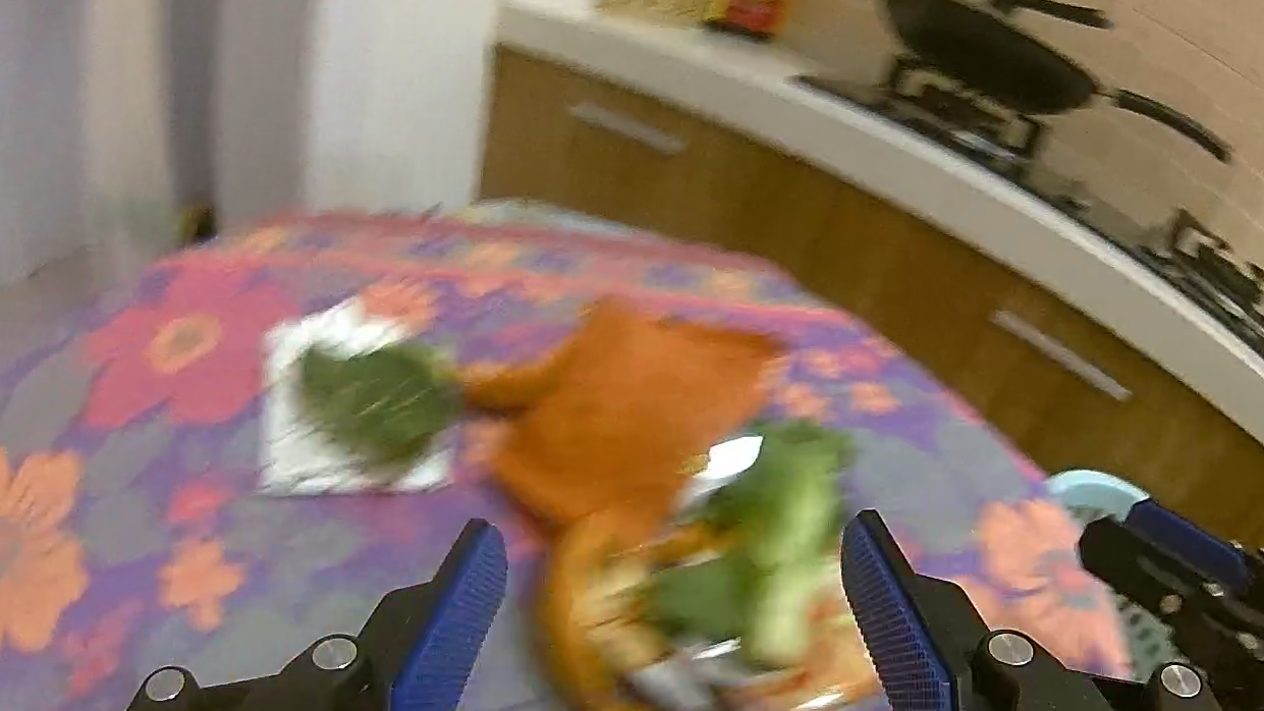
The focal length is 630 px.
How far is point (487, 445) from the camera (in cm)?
25.2
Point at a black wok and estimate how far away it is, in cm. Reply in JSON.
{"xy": [956, 38], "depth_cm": 58.5}
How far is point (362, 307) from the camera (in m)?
0.301
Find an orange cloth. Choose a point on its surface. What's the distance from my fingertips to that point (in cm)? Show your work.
Where the fingertips would meet: at (675, 533), depth: about 13.1 cm
Orange cloth: at (622, 409), depth: about 21.5 cm
Forward = object depth - fingertip depth = 21.5 - 13.1 = 8.4 cm
Right of the fingertips: about -1.8 cm
Down from the fingertips: about -2.1 cm
Distance = sqrt(forward^2 + right^2 + down^2) = sqrt(8.4^2 + (-1.8)^2 + (-2.1)^2) = 8.8 cm
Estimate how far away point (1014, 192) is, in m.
0.484
